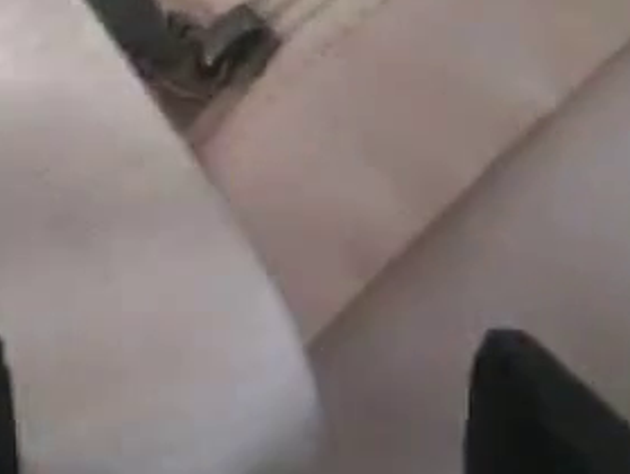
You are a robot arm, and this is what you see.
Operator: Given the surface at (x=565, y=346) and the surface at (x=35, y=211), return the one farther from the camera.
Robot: The surface at (x=565, y=346).
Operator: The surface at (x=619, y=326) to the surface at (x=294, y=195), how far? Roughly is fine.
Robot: Around 6 cm.
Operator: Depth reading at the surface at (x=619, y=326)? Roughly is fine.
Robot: Around 19 cm.
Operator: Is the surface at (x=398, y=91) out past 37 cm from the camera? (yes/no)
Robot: No.
